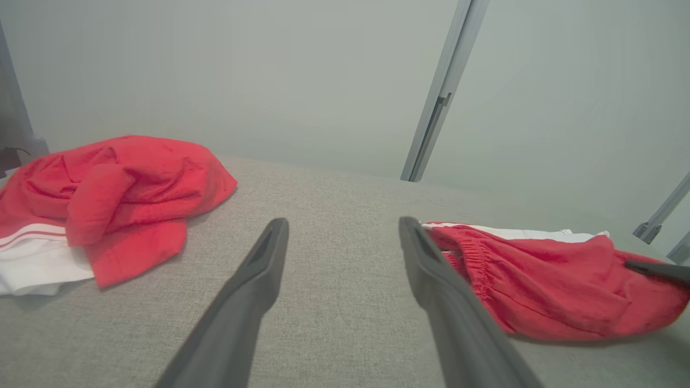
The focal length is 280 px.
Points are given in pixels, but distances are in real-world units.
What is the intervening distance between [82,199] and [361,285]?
9.05 inches

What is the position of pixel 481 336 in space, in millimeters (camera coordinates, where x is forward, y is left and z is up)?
(59, -30, -31)

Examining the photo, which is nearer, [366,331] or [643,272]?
[366,331]

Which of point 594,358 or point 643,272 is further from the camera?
point 643,272

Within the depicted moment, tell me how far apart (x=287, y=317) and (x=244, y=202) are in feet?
0.532

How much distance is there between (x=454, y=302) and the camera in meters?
0.067

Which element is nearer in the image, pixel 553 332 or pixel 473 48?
pixel 553 332

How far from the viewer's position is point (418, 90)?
2.287 ft

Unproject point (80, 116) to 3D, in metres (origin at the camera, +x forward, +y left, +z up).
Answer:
(0.622, 0.605, 0.179)

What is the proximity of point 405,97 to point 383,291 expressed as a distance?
0.571m

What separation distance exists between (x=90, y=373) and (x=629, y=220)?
4.701 feet

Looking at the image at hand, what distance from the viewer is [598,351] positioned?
24.2cm

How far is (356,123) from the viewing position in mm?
712

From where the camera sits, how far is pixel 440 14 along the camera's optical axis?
0.628 meters

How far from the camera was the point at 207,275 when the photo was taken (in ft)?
0.741

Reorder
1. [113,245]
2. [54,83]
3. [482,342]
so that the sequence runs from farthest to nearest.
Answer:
[54,83] > [113,245] > [482,342]

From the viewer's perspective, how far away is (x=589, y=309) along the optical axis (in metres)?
0.222

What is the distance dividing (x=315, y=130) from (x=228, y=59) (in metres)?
0.244

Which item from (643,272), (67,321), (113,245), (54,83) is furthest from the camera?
(54,83)

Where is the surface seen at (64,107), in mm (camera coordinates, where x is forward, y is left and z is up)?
(608, 632, 197)

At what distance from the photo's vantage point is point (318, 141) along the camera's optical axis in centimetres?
72.1

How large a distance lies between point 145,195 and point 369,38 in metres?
0.570

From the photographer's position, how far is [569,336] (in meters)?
0.226
